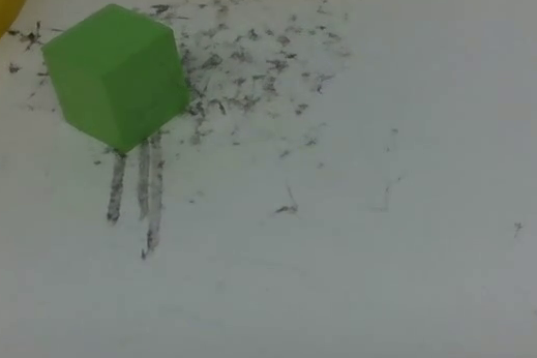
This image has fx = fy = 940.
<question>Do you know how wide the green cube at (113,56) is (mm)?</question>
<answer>50 millimetres.</answer>
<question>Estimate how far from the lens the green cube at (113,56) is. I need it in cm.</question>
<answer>32 centimetres.</answer>
